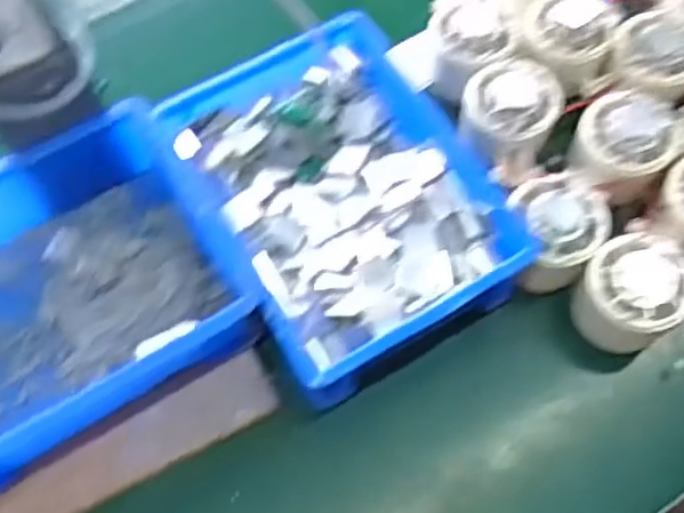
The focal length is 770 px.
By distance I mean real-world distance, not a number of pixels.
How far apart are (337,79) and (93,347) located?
21.6 centimetres

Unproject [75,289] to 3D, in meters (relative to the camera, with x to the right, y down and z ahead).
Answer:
(-0.152, 0.019, 0.441)

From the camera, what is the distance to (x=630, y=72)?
49.3cm

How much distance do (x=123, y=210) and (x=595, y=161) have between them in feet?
0.951

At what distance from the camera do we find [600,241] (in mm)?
442

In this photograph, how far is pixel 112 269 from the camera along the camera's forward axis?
1.415 feet

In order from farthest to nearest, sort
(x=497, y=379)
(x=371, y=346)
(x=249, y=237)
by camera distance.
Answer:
(x=497, y=379)
(x=249, y=237)
(x=371, y=346)

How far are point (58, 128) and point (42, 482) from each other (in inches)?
7.65

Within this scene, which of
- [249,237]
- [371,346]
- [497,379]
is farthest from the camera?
[497,379]

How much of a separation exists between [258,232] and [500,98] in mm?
169

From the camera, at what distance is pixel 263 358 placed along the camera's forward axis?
450 mm

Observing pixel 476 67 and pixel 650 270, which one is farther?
pixel 476 67

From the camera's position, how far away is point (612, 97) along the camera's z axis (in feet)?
1.565

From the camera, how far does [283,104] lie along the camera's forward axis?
0.475m

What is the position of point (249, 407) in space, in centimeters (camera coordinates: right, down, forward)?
(-5.2, 8.5, 44.0)

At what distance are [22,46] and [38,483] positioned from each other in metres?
0.247

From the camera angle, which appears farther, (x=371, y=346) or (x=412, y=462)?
(x=412, y=462)

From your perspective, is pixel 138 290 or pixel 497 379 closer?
pixel 138 290

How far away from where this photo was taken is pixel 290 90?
47.4 centimetres

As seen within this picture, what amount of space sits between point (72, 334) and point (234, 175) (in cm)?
13.4

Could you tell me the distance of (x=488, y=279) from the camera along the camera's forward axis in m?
0.420

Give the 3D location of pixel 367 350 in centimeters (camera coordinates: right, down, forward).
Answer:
(1.3, 4.9, 40.5)

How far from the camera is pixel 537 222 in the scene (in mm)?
444
